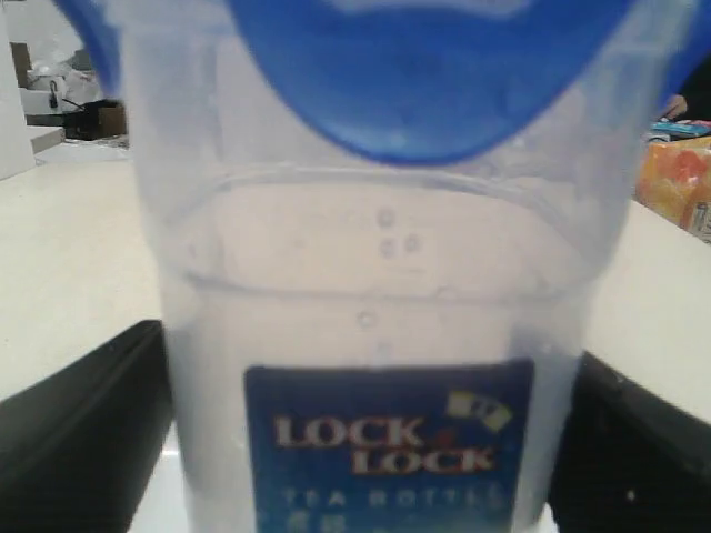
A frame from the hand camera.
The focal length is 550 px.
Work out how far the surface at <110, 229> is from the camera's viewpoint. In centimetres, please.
roughly 44.7 centimetres

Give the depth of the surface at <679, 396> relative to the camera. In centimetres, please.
roughly 26.0 centimetres

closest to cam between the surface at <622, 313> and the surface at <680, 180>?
the surface at <622, 313>

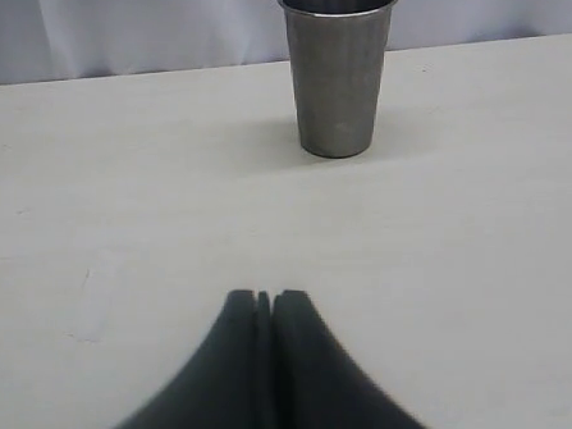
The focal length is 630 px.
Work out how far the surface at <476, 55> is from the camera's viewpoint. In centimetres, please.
roughly 65.4 centimetres

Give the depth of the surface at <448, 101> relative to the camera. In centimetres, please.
roughly 57.7 centimetres

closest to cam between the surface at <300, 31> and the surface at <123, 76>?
the surface at <300, 31>

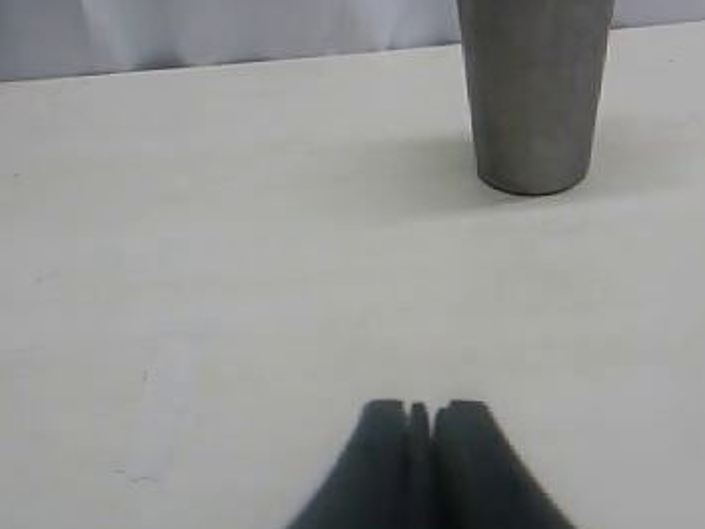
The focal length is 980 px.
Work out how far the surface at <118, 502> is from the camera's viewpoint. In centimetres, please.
roughly 36.2 centimetres

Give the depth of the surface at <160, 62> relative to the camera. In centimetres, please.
roughly 67.8 centimetres

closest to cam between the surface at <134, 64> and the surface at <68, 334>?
the surface at <68, 334>

